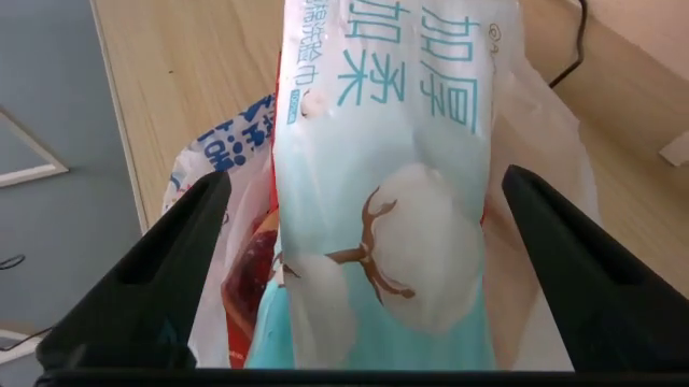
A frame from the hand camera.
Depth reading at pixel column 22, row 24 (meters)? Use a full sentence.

Seen from the camera, pixel column 22, row 24 lies at a depth of 1.65 m.

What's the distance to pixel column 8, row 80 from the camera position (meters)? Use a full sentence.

The distance from the camera to pixel column 8, row 80 is 1.47 m.

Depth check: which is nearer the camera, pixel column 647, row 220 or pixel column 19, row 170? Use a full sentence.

Looking at pixel column 647, row 220 and pixel column 19, row 170, what sits nearer the lens is pixel column 647, row 220.

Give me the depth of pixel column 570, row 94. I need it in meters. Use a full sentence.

The estimated depth of pixel column 570, row 94 from the camera is 0.36 m.

